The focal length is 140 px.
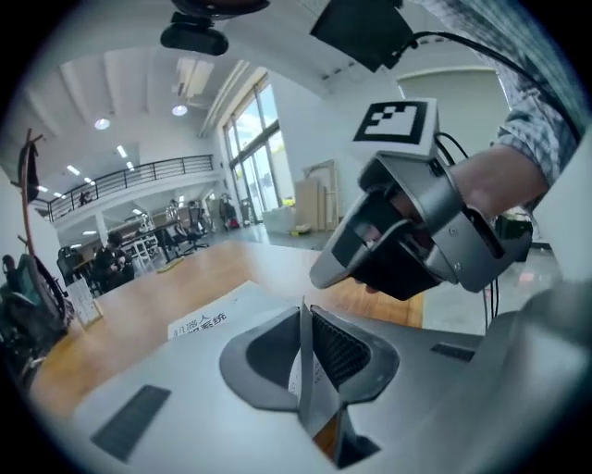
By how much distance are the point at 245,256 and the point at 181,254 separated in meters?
2.873

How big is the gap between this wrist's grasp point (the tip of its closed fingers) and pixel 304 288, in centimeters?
14.7

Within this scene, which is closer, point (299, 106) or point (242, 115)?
point (299, 106)

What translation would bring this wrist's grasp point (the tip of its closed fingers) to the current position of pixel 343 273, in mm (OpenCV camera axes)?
(30, -21, 11)

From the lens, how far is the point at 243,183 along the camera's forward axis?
179.53 inches

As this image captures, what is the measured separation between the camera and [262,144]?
11.510ft

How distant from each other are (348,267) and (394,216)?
58 millimetres

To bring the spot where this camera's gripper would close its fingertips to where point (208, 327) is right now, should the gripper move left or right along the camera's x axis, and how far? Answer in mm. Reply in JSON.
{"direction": "left", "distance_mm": 150}

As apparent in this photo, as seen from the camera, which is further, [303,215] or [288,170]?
[288,170]

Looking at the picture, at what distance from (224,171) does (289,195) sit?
3.138m

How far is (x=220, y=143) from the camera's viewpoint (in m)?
4.273

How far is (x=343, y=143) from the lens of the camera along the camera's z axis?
2038 mm

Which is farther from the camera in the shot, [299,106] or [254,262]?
[299,106]

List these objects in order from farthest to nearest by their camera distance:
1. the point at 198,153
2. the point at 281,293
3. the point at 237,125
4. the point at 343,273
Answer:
the point at 198,153 > the point at 237,125 > the point at 281,293 > the point at 343,273

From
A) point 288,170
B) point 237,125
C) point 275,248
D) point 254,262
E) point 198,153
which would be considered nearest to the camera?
point 254,262

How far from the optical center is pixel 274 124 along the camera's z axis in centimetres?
298.0

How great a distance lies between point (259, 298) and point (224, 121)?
6449 millimetres

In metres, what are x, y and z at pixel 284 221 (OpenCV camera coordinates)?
(-0.340, -0.314, 2.816)

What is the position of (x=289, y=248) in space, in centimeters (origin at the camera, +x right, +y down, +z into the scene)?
(-3.9, 4.0, 48.4)

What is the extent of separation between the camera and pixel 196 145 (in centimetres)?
426.9

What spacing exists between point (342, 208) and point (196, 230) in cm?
300.1

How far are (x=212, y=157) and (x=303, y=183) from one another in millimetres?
4933

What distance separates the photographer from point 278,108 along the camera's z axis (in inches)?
98.79

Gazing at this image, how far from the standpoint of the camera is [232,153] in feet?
14.548

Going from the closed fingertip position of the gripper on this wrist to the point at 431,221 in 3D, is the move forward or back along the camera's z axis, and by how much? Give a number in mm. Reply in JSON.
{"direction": "back", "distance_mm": 34}

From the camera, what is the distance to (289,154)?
2.774 metres

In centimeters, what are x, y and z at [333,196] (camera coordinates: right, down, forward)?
(55.9, -70.3, 235.0)
